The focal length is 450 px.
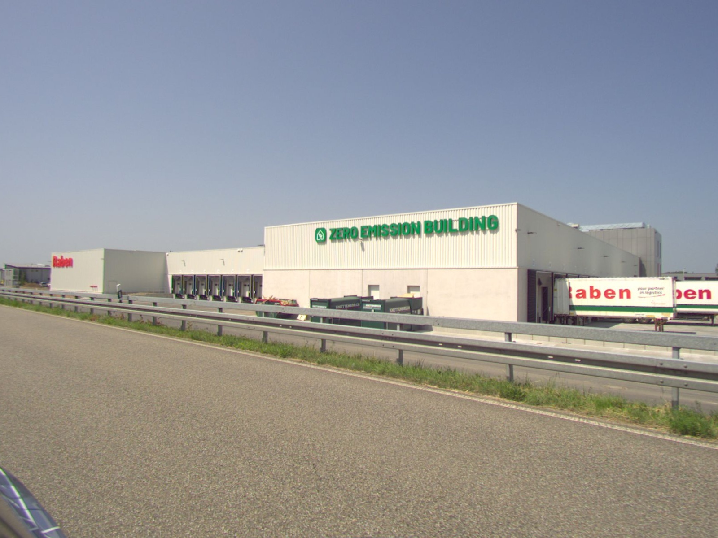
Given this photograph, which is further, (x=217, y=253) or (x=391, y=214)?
(x=217, y=253)

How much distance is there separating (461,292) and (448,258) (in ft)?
8.37

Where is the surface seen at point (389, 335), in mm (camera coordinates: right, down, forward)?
(2003, 4245, 29383)

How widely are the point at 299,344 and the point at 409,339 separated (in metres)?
7.30

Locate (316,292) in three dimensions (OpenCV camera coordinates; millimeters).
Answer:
(-3707, 2041, 39152)

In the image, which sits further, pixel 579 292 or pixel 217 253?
pixel 217 253

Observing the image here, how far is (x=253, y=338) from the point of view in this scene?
27667 mm

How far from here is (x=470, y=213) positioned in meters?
30.4

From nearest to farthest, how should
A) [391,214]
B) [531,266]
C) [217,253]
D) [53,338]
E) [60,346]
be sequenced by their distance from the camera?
[60,346], [53,338], [531,266], [391,214], [217,253]

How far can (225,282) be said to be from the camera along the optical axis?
7448 cm

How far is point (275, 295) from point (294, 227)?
6.50 meters

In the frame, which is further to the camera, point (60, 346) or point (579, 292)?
point (579, 292)

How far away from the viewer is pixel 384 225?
3480 centimetres

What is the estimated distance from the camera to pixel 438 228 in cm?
3201

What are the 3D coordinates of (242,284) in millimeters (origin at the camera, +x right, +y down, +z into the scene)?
(-18560, 2490, 72082)

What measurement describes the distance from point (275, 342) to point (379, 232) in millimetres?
13137

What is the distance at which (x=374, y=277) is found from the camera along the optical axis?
116ft

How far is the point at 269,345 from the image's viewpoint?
2429 cm

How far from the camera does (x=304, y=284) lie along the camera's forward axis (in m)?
40.1

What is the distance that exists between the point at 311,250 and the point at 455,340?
17010 millimetres

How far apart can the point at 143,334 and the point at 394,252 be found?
24.1m

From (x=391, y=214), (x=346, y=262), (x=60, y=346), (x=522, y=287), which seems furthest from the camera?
(x=346, y=262)

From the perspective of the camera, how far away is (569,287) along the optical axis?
31976 millimetres
